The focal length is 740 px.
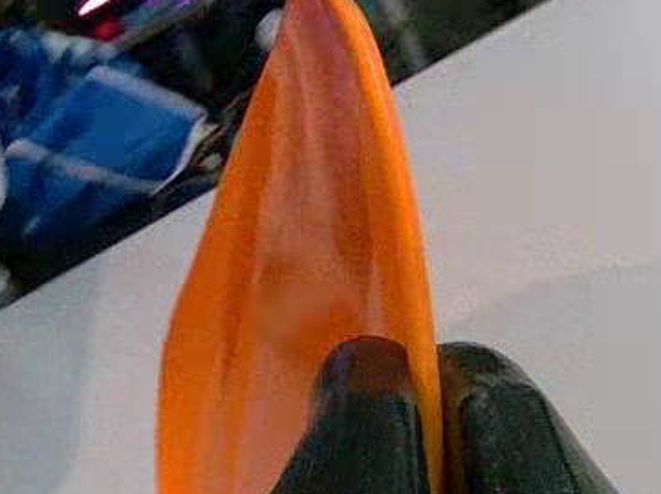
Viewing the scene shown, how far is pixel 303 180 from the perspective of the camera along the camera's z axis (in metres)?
0.167

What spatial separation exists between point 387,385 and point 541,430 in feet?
0.053

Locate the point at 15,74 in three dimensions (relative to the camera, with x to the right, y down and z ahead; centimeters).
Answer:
(-34.2, -18.6, 83.3)

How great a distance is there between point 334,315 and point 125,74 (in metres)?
0.793

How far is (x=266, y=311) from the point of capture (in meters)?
0.202

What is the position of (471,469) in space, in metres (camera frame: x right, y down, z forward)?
(0.013, 0.021, 0.069)

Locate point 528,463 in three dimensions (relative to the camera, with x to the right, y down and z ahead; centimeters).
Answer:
(1.8, 2.0, 6.7)

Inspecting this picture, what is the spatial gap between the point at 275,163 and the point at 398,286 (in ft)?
0.353

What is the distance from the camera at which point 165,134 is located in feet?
2.764

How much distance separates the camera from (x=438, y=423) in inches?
3.07

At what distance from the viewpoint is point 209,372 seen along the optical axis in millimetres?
254

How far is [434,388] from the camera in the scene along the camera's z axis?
3.16 inches

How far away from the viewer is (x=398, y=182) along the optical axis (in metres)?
0.092

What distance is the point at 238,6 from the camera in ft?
3.313

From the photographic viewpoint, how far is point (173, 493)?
0.266 metres
